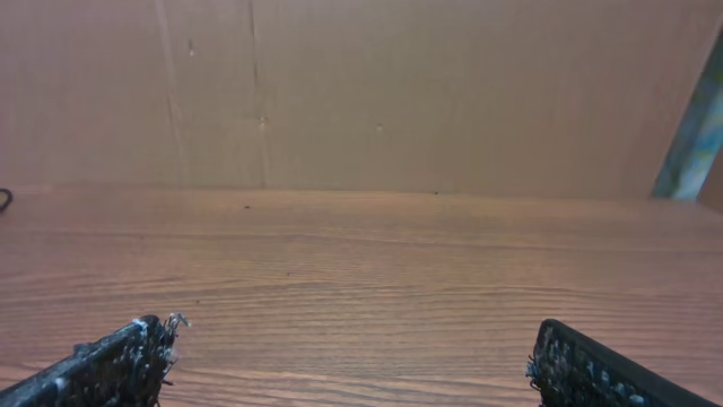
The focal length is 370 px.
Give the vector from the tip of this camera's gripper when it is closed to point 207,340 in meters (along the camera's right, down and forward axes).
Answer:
(-0.137, 0.092, 0.237)

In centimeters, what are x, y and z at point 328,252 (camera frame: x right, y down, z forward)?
(-3.8, 6.4, 46.4)

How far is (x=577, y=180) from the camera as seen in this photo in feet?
2.04

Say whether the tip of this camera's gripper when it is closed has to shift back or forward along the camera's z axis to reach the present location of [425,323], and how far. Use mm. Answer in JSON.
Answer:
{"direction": "forward", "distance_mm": 259}

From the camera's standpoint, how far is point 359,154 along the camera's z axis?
614mm

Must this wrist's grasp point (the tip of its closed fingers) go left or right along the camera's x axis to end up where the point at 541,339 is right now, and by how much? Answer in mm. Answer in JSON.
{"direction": "right", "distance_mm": 46}

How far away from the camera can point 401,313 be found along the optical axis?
0.37 m

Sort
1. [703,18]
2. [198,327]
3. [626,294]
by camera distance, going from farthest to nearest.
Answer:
[703,18], [626,294], [198,327]

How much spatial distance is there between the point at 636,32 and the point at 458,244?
0.41 m

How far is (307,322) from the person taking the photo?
1.160ft

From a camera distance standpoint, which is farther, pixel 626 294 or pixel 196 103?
pixel 196 103

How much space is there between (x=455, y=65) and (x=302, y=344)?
449mm

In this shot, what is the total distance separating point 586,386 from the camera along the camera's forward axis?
7.4 centimetres

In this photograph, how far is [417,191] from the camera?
63.7 cm

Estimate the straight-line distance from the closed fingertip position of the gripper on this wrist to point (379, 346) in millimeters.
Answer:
253

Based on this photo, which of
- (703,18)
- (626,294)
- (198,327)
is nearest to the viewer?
(198,327)

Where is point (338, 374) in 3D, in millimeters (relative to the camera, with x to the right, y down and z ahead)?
(-16, 142, 301)

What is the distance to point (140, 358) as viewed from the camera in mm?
83

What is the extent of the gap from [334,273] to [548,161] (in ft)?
1.37

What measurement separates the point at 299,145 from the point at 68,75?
38.1 centimetres

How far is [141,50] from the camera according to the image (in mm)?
560

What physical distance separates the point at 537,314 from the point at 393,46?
0.41 metres

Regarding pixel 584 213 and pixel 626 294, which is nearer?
pixel 626 294

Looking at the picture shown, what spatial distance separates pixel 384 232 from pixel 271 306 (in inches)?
7.73

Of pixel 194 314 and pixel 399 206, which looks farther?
pixel 399 206

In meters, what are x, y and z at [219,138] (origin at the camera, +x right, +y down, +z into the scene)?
(-0.231, -0.106, 0.611)

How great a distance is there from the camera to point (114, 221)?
533 mm
